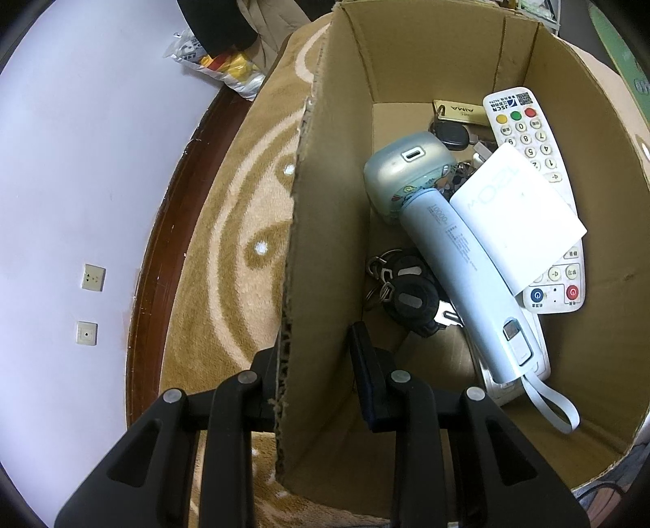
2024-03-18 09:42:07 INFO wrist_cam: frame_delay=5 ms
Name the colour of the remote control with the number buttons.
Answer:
White.
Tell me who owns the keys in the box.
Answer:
Can't tell from the photo.
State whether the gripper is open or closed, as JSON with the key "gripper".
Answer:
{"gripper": "open"}
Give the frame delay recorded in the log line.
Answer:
5 ms
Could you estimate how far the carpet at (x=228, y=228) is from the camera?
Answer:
0.23 metres
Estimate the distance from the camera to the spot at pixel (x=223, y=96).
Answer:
0.91 metres
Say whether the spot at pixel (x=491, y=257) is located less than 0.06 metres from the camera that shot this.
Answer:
no
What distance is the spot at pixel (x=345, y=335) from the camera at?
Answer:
0.12 metres
